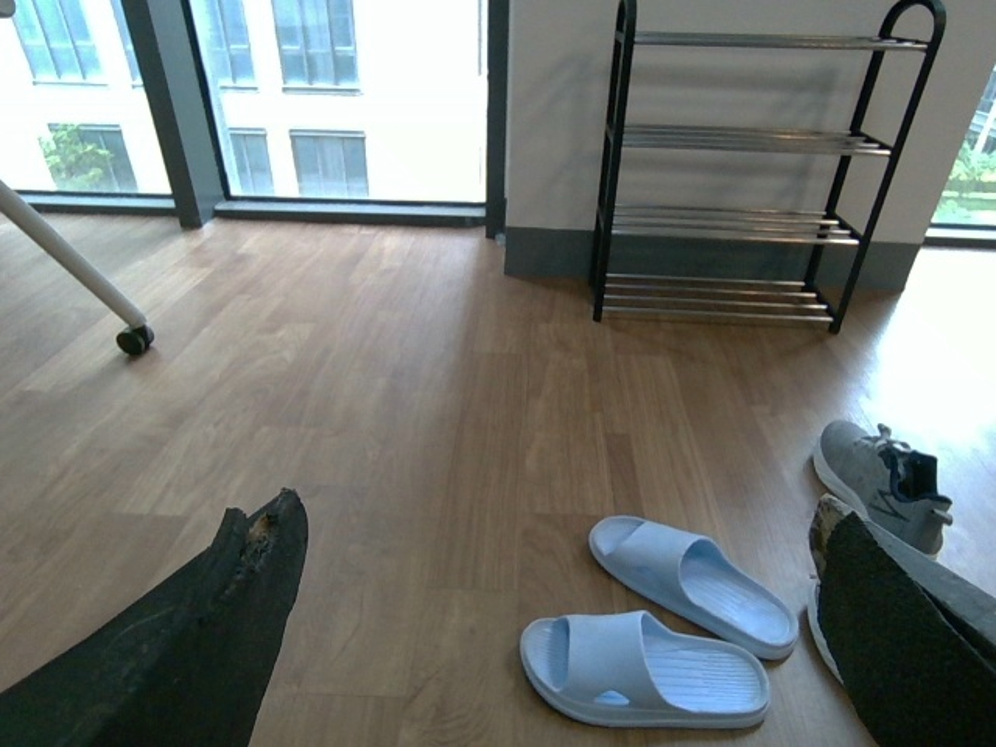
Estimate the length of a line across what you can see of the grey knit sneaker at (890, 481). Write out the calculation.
Physical size ~ 19.9 cm
Edges: (820, 436), (952, 521)
Apparent size = sqrt((952 - 820)**2 + (521 - 436)**2) = 157 px
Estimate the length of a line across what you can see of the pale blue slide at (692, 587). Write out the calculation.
Physical size ~ 8.9 cm
Edges: (679, 613), (715, 544)
Apparent size = sqrt((715 - 679)**2 + (613 - 544)**2) = 78 px
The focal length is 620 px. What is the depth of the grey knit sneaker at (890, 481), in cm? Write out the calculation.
Depth = focal length * physical size / apparent size = 620 * 19.9 / 157 = 78.6 cm
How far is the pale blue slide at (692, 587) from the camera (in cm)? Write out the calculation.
Depth = focal length * physical size / apparent size = 620 * 8.9 / 78 = 70.7 cm
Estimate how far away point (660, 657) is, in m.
0.611
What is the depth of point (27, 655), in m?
0.632
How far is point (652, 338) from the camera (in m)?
1.207
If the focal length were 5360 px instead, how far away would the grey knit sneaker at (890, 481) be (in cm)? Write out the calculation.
Depth = focal length * physical size / apparent size = 5360 * 19.9 / 157 = 679.4 cm
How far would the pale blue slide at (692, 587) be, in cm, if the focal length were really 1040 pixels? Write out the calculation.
Depth = focal length * physical size / apparent size = 1040 * 8.9 / 78 = 118.7 cm
